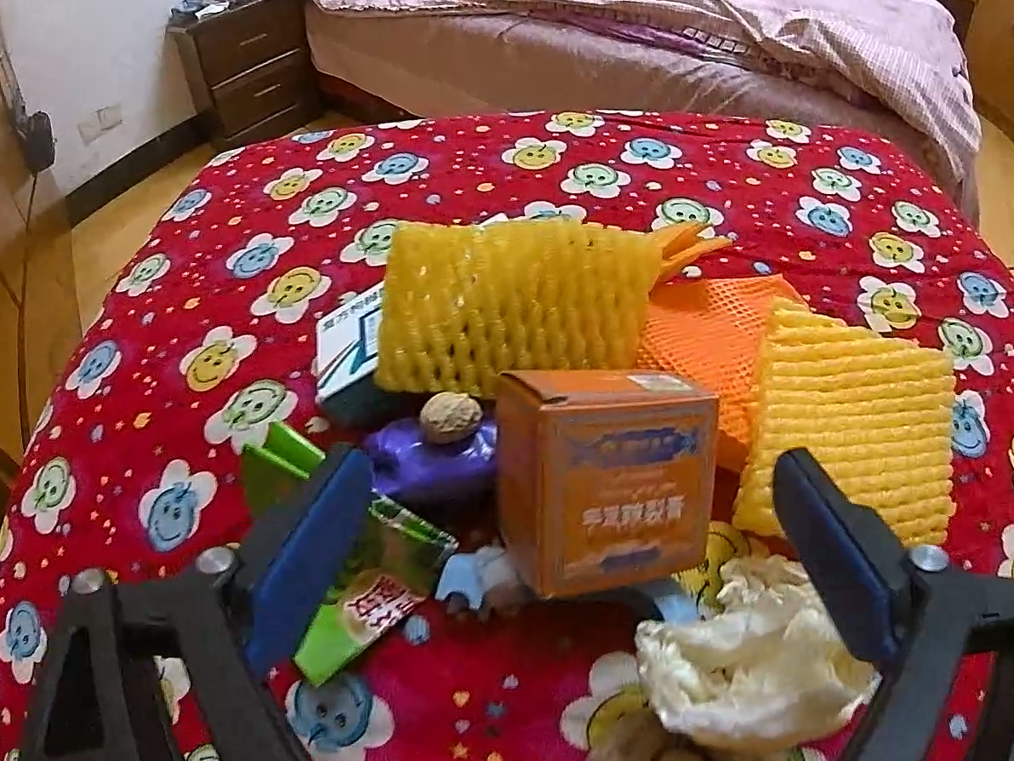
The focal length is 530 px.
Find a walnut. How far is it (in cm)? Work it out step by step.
Position in the image: (450, 416)
Edge pixels: (420, 426), (481, 406)
Size in pixels = √((481 − 420)² + (426 − 406)²) = 64 px
Real size ≈ 1.8 cm
Distance = focal length × real size / size in pixels = 530 × 1.8 / 64 = 14.9 cm
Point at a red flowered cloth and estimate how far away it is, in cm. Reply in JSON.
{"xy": [837, 185], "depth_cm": 30.4}
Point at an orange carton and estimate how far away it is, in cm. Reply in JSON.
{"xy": [607, 483], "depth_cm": 10.8}
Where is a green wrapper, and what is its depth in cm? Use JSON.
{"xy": [361, 602], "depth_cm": 12.7}
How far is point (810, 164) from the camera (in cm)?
32.4
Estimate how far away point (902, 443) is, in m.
0.138
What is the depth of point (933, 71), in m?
0.604
